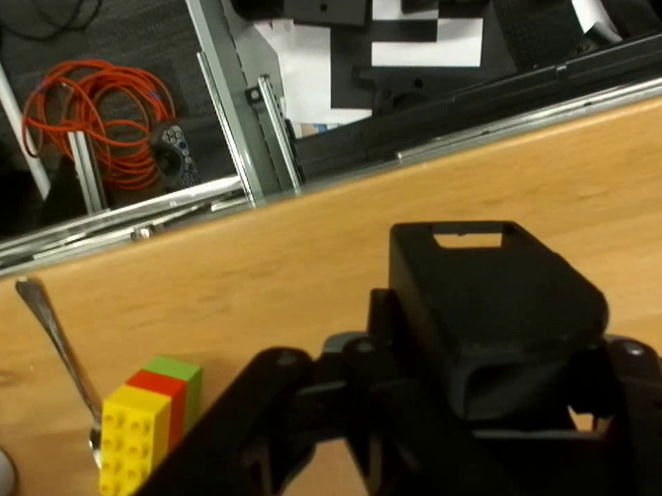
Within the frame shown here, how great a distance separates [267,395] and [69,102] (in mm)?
1436

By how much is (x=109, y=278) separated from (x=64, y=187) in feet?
3.744

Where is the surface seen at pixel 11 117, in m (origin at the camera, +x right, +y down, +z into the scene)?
(-0.813, -0.334, 1.371)

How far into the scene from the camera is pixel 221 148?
125.1 cm

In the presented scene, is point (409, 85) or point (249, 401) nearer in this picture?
point (249, 401)

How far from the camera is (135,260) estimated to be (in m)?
0.333

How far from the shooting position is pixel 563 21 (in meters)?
0.447

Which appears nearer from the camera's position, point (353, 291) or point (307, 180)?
point (353, 291)

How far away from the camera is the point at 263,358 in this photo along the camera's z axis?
0.393ft

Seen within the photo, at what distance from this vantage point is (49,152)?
1.374m

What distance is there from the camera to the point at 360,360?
11.9 centimetres

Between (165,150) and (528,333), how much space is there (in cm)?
122.5

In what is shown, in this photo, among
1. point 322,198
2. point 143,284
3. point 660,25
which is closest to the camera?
point 322,198

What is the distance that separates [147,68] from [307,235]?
3.822ft

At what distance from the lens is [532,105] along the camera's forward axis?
1.422ft

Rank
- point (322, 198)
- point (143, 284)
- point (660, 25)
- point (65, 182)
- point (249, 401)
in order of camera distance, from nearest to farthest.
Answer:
1. point (249, 401)
2. point (322, 198)
3. point (143, 284)
4. point (660, 25)
5. point (65, 182)

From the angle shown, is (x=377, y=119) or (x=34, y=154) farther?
(x=34, y=154)

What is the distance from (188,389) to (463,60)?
37.6 cm

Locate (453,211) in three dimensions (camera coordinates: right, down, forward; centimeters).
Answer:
(6.9, -2.1, 28.1)

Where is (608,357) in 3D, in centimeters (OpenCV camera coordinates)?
(6.7, 2.6, 11.6)

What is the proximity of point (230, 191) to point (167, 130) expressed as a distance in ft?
2.401

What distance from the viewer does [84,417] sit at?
378 millimetres

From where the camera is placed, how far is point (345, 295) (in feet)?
1.014
